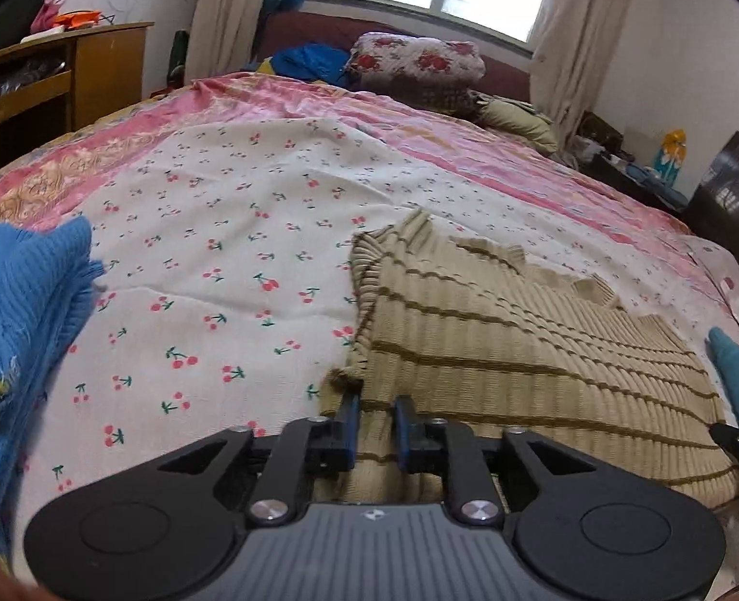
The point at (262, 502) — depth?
2.3 in.
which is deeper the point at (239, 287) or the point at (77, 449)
The point at (239, 287).
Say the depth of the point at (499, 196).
20.0 in.
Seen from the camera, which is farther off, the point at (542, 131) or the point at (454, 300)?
The point at (542, 131).
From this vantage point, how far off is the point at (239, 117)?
21.0 in.
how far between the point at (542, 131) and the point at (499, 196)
48.4 in.
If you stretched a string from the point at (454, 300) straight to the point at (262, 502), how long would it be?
5.9 in.
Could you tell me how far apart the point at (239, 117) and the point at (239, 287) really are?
18.3 in.
